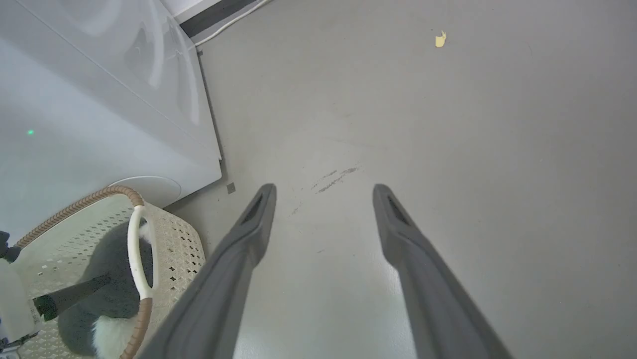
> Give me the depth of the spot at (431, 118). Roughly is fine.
0.42 m or so.
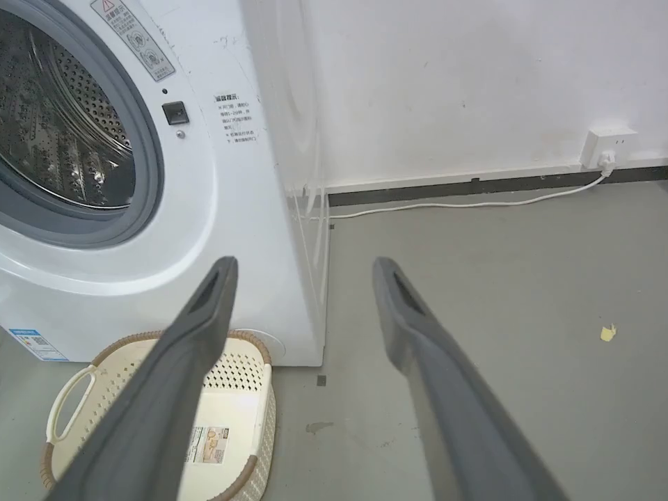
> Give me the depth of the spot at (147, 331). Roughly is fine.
0.55 m or so.
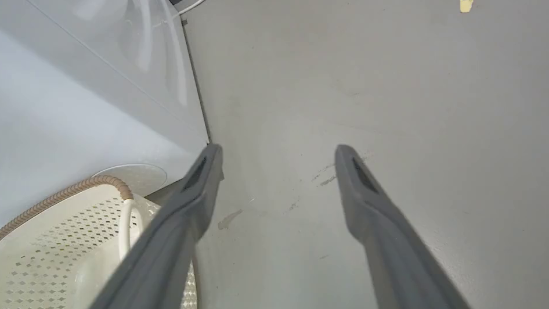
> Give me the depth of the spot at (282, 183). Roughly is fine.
0.45 m or so.
